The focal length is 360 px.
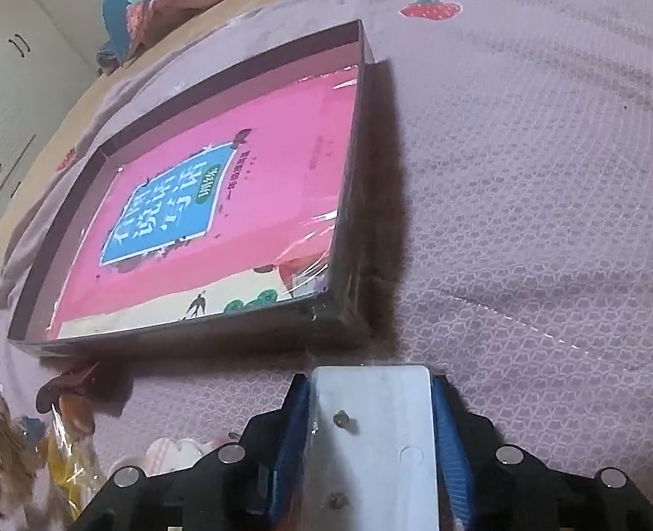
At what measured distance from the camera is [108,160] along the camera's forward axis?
0.34 meters

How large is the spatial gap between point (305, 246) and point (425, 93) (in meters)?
0.12

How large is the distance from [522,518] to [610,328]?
75 mm

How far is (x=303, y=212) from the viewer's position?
176 millimetres

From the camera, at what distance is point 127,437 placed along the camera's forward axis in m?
0.15

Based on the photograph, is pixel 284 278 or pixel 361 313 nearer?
pixel 361 313

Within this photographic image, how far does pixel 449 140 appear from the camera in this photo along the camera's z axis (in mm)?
162

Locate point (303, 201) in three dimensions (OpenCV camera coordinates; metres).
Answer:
(-0.012, -0.032, 0.180)

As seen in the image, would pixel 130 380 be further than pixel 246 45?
No

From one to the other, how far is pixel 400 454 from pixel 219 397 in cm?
8.3

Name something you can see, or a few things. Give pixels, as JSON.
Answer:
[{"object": "clear sleeve", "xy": [373, 463]}]

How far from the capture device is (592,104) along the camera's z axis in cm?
13.9

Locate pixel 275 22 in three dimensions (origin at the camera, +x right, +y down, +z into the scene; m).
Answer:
(-0.077, -0.321, 0.395)

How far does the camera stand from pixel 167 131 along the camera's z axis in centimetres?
31.4

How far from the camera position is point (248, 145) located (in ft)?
0.78

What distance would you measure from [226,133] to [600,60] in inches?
10.78

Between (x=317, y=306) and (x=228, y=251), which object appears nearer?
(x=317, y=306)

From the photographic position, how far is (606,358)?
8.6 centimetres
